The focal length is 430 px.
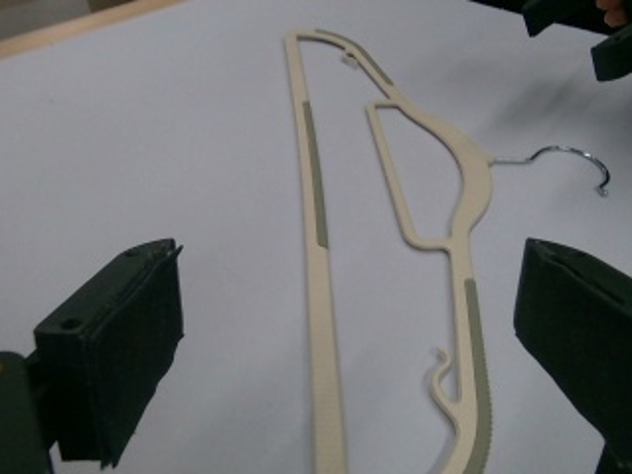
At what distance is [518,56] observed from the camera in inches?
15.91

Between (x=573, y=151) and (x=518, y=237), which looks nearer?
(x=518, y=237)

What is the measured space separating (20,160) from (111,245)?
0.110 m

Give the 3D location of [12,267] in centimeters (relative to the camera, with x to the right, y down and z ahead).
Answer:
(-15.6, 1.6, 21.5)

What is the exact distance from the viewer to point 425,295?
0.705 feet

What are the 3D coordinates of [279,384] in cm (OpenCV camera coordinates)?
(-1.6, 6.2, 18.0)

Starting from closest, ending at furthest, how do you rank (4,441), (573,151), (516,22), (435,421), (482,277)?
(4,441) < (435,421) < (482,277) < (573,151) < (516,22)

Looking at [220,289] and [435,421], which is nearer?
[435,421]

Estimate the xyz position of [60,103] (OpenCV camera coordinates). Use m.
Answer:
(-0.197, -0.102, 0.322)

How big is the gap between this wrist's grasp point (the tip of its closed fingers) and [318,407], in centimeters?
8.5

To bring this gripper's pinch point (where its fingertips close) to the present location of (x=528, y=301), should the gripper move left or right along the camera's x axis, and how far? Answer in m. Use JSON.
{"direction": "right", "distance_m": 0.039}

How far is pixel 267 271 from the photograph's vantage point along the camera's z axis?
22.1 cm

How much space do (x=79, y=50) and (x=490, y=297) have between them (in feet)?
1.314

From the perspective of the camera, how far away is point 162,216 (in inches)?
9.61

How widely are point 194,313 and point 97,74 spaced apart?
0.265 meters

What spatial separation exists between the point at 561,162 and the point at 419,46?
0.189 m

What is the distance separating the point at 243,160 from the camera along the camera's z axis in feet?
0.926

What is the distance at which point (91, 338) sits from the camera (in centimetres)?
6.2

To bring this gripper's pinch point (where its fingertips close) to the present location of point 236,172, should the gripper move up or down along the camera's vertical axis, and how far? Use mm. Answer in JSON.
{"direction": "up", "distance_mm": 49}

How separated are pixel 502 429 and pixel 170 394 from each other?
0.135m

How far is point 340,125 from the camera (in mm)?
315

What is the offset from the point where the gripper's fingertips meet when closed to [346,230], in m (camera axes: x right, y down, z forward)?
(0.011, -0.011, 0.129)

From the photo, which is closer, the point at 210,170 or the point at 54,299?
the point at 54,299

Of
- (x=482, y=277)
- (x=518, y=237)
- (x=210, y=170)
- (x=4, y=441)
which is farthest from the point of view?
(x=210, y=170)

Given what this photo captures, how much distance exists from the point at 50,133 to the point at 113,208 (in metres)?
0.101

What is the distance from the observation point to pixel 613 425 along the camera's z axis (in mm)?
71

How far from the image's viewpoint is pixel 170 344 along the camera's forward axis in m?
0.090
